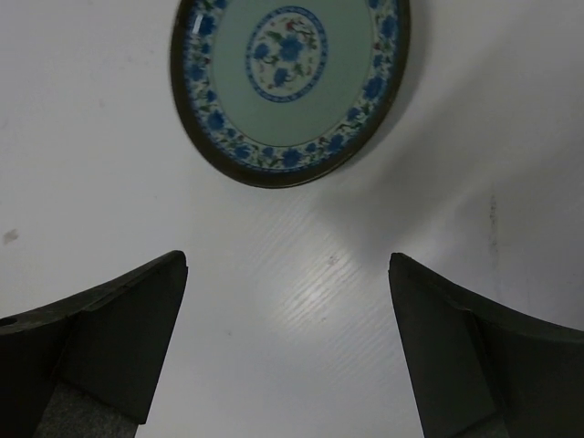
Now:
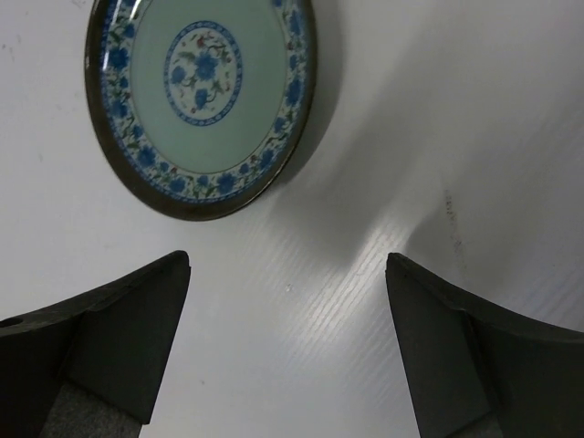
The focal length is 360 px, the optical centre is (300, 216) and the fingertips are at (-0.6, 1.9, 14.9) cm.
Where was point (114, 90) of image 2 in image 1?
[195, 54]
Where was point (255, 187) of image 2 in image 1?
[321, 166]
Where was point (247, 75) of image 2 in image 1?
[330, 64]
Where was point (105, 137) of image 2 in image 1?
[180, 96]
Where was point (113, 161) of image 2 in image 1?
[184, 118]
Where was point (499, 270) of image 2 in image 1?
[527, 271]
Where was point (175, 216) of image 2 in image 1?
[238, 180]
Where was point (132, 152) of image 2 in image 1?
[203, 115]
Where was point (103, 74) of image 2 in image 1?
[187, 37]
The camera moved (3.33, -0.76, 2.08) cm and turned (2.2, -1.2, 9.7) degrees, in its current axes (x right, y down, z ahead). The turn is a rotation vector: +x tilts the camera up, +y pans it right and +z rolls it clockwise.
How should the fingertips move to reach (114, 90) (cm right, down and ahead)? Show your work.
Match in image 1: (195, 54)
Lens distortion: small
With the camera's turn undone = (195, 54) rotated by (-2.2, 1.2, -9.7) degrees = (181, 90)
Shift in x = 181 - 114 = 67 px
Pixels from centre = 181 - 300 = -119 px
Depth = (focal length * move right - pixels from centre * move ahead) / shift = (360 * 3.33 - (-119) * 2.08) / 67 = (1198.8 - (-247.52)) / 67 = 1446.32 / 67 = 21.6 cm
Right of the camera = (x - centre x) * depth / focal length = (114 - 300) * 21.6 / 360 = -11.2 cm
Down from the camera = (y - centre y) * depth / focal length = (90 - 216) * 21.6 / 360 = -7.6 cm
From the fingertips = (right, down, depth) - fingertips = (-11.2, -7.6, 21.6) - (-0.6, 1.9, 14.9) = (-10.6, -9.5, 6.7) cm
Would the fingertips close on that exact spot? no
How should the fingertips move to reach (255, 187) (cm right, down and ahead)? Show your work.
Match in image 1: (321, 166)
Lens distortion: small
With the camera's turn undone = (321, 166) rotated by (-2.2, 1.2, -9.7) degrees = (321, 176)
Shift in x = 321 - 255 = 66 px
Pixels from centre = 321 - 300 = 21 px
Depth = (focal length * move right - pixels from centre * move ahead) / shift = (360 * 3.33 - 21 * 2.08) / 66 = (1198.8 - 43.68) / 66 = 1155.12 / 66 = 17.5 cm
Right of the camera = (x - centre x) * depth / focal length = (255 - 300) * 17.5 / 360 = -2.2 cm
Down from the camera = (y - centre y) * depth / focal length = (187 - 216) * 17.5 / 360 = -1.4 cm
From the fingertips = (right, down, depth) - fingertips = (-2.2, -1.4, 17.5) - (-0.6, 1.9, 14.9) = (-1.6, -3.3, 2.6) cm
Would the fingertips close on that exact spot? no
